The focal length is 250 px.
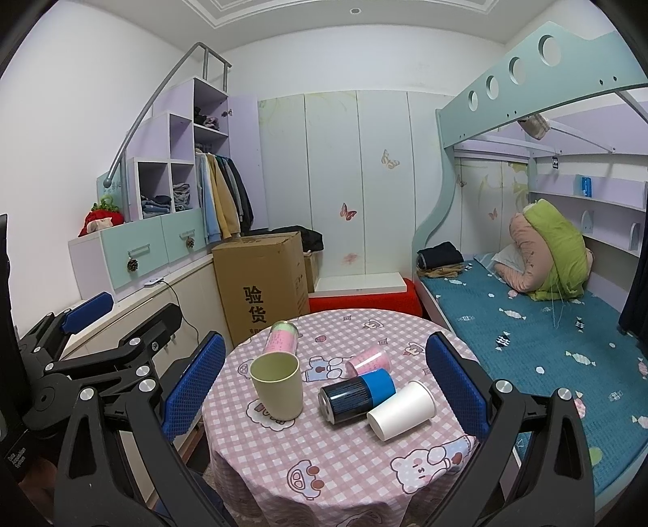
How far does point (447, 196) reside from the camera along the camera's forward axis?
1.704m

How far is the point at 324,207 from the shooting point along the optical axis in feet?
6.092

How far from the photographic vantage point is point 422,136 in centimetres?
162.3

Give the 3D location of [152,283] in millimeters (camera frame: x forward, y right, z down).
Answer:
(906, -745, 88)

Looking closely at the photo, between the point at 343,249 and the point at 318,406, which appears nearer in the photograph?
the point at 318,406

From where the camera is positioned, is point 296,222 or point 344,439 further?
point 296,222

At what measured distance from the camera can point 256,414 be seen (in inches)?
14.53

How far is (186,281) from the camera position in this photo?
1.077m

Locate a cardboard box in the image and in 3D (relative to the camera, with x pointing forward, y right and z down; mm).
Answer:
(263, 284), at (1285, -314, 107)

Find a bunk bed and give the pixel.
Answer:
(546, 324)

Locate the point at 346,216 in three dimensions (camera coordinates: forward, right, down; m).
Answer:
(1.859, 0.174, -0.357)

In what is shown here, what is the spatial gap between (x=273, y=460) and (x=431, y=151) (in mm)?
1997

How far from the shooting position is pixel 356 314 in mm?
706

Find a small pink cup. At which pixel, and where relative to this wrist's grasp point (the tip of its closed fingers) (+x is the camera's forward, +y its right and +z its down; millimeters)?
(369, 361), offset (289, 81, 137)

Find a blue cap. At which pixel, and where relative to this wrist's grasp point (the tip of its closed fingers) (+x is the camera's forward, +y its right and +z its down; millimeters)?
(380, 386), offset (218, 88, 152)

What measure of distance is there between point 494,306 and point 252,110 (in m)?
2.115

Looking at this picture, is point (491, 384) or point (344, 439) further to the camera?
point (344, 439)

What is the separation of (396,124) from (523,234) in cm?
120.1

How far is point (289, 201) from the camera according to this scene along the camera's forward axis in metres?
1.868

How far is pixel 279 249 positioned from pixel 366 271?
940mm

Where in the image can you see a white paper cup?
(401,410)

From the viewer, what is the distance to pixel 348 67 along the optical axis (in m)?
1.531
